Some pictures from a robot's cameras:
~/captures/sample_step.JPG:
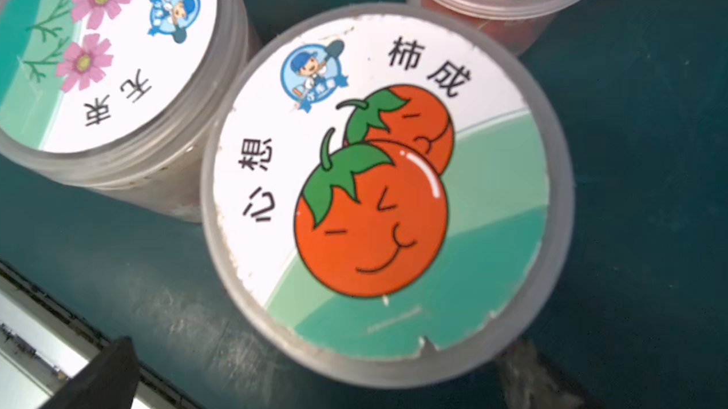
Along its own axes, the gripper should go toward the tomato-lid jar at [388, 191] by 1.6 cm right and 4.1 cm up.
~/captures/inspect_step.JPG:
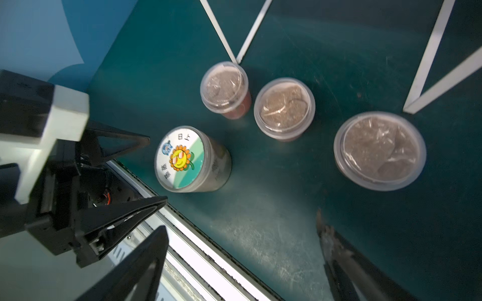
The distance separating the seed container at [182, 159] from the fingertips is 15.3 cm.
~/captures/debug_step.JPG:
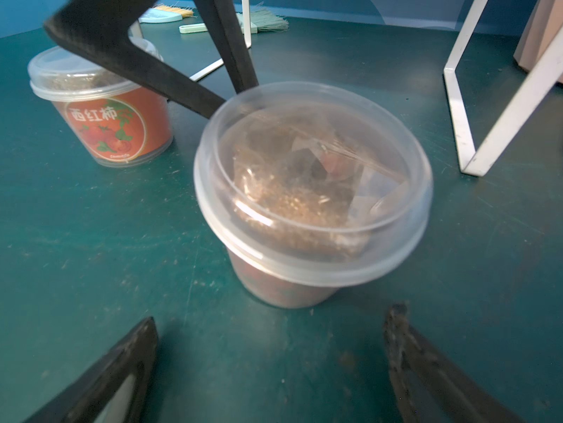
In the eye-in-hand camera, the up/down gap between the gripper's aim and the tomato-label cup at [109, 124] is 6.0 cm up.
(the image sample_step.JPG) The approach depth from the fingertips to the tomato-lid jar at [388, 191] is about 1.1 cm.
